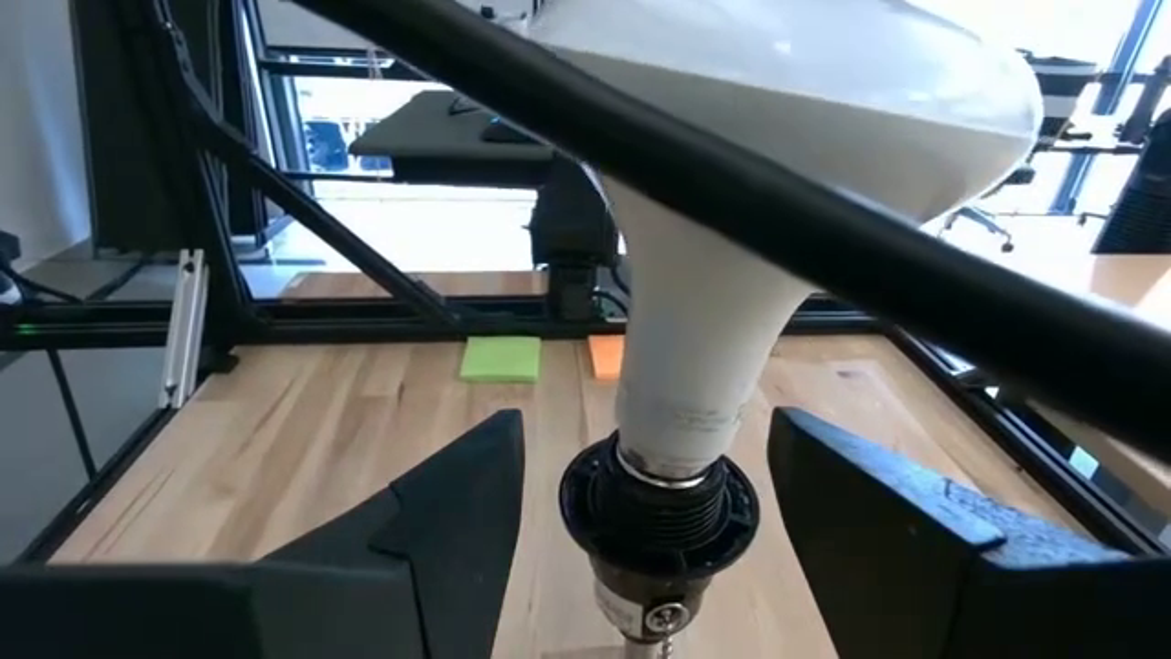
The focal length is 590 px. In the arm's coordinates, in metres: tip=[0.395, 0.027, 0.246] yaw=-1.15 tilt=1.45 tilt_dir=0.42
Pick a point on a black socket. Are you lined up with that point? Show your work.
Black socket: pixel (657, 507)
Where the gripper would land if lowered vertically: (652, 431)
Offset right in the picture ≈ 0.006 m
Offset up in the picture ≈ 0.016 m (measured parallel to the ground, though from here the point appears below the landing spot)
Picture right, in the arm's axes = (cos(yaw), sin(yaw)) = (cos(-1.15), sin(-1.15)) = (0.408, -0.913)
Picture up, in the arm's axes = (-sin(yaw), cos(yaw)) = (0.913, 0.408)
Move = offset right * picture right + offset up * picture up = 0.006 * (0.408, -0.913) + 0.016 * (0.913, 0.408) = (0.017, 0.001) m
New position = tip + move = (0.395, 0.027) + (0.017, 0.001) = (0.412, 0.028) m
Distance to move = sqrt(0.017^2 + 0.001^2) = 0.017 m
Lined up (within 0.02 m)? 0.017 < 0.02, so yes
